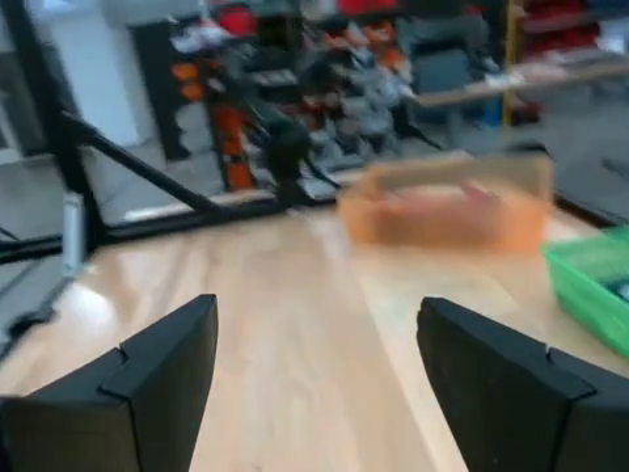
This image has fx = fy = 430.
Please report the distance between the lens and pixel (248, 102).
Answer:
About 53.0 cm.
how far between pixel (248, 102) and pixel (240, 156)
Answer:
227.8 cm or so.
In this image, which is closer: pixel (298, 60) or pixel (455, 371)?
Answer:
Pixel (455, 371) is closer.
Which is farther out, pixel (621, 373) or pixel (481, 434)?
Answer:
Pixel (621, 373) is further away.
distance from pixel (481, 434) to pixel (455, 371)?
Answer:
Close to 1.2 cm.
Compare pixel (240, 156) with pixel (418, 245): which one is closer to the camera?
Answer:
It looks like pixel (418, 245) is nearer.
